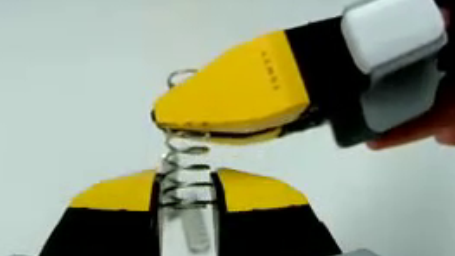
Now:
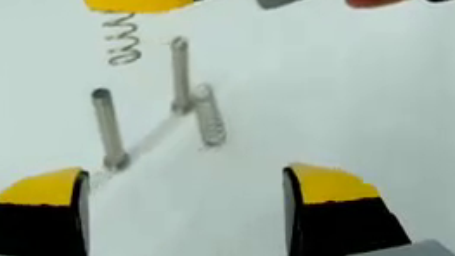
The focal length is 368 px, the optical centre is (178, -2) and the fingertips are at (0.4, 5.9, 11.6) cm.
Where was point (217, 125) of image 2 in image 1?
[202, 234]
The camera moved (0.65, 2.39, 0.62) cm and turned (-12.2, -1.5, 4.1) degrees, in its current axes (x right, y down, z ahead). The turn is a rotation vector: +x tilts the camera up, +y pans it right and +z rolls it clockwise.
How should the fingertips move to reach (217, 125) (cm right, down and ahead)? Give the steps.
Same point in image 1: (202, 234)
Lens distortion: too large to triangulate
Depth ≈ 23.7 cm
Right of the camera ≈ 2.6 cm
Down from the camera ≈ 8.6 cm
Offset = (right, down, depth) − fingertips = (2.6, 8.6, 23.7) − (0.4, 5.9, 11.6) = (2.2, 2.7, 12.1) cm
Would closing now pinch that exact spot? no
